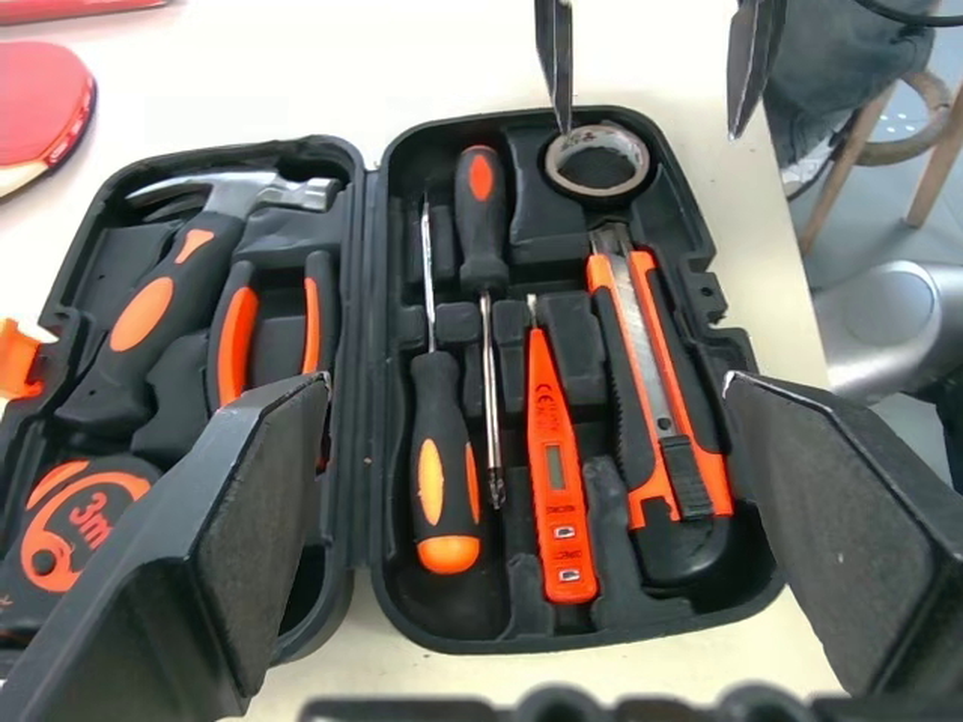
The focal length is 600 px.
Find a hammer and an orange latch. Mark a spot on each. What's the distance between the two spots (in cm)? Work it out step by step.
Hammer: at (167, 294), depth ~ 24.2 cm
Orange latch: at (17, 361), depth ~ 22.9 cm
Gap in the image plane ~ 6.0 cm
Depth gap = 24.2 - 22.9 = 1.3 cm
Straight-line distance = sqrt(gap in the image plane**2 + depth gap**2) = sqrt(6.0**2 + 1.3**2) = 6.1 cm
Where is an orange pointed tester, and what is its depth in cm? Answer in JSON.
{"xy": [555, 480], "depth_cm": 20.2}
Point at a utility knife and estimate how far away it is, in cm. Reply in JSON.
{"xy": [662, 438], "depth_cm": 21.0}
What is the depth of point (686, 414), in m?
0.215
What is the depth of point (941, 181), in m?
1.050
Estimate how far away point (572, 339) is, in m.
0.228
